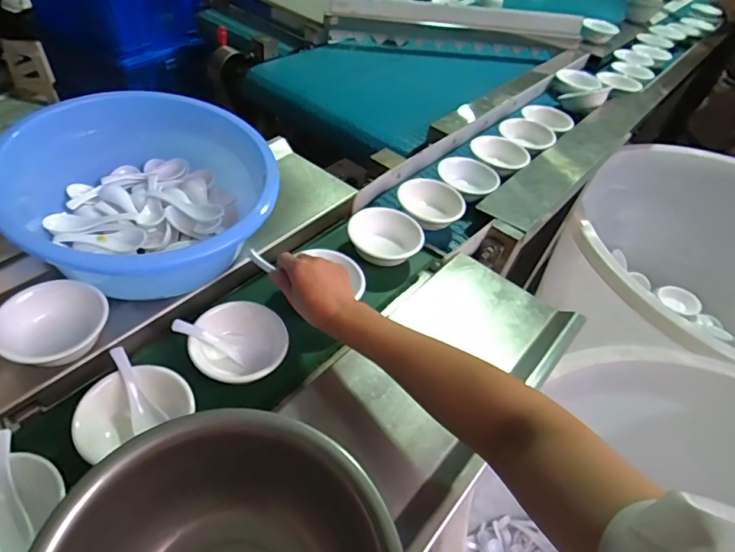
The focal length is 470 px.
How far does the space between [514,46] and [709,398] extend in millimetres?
1033

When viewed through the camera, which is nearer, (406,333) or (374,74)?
(406,333)

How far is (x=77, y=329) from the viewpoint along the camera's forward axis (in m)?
0.499

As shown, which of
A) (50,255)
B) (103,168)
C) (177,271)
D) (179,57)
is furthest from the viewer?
(179,57)

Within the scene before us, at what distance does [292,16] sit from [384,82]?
37.7cm

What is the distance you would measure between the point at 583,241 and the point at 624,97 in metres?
0.410

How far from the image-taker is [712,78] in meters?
1.587

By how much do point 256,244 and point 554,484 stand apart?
500mm

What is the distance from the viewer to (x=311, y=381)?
1.899ft

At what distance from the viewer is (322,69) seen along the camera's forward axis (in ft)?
4.039

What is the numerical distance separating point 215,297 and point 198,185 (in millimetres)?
169

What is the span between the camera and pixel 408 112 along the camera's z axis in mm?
1119

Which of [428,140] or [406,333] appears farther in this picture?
[428,140]

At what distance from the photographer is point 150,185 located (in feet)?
2.121

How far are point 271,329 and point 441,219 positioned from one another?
1.171ft

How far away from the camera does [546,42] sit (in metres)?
1.401

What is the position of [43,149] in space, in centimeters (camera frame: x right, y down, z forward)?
(-40.9, -15.9, 55.8)

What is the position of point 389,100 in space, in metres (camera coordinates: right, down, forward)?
(0.049, -0.419, 1.137)

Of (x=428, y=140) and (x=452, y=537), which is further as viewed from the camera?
(x=428, y=140)

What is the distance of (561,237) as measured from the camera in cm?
116.0

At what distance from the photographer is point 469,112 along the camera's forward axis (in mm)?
1168

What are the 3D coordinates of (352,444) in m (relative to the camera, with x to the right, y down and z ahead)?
(-0.020, 0.207, 0.568)

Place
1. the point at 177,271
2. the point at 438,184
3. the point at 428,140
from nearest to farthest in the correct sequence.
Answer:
the point at 177,271 < the point at 438,184 < the point at 428,140
